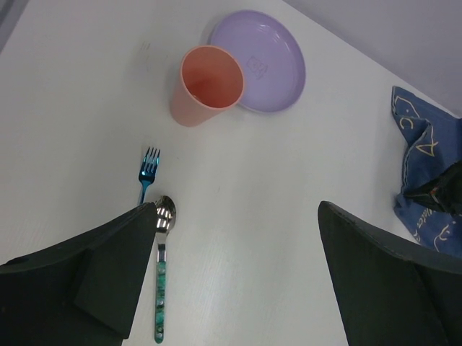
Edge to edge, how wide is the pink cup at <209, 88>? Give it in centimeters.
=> 8.3
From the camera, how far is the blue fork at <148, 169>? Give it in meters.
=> 0.429
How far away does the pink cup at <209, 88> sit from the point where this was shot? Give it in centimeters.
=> 44.6
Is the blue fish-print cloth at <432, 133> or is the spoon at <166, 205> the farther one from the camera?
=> blue fish-print cloth
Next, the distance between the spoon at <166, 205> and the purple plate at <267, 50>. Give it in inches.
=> 14.2
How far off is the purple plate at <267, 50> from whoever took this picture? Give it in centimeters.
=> 55.2
